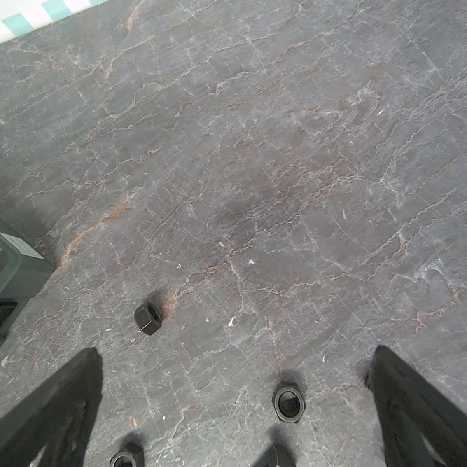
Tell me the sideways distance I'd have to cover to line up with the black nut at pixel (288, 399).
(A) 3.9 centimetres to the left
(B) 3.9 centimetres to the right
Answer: B
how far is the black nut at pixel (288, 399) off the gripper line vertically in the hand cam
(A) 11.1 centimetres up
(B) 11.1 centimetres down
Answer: B
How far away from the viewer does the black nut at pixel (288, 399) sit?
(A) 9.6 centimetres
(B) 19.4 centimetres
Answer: B
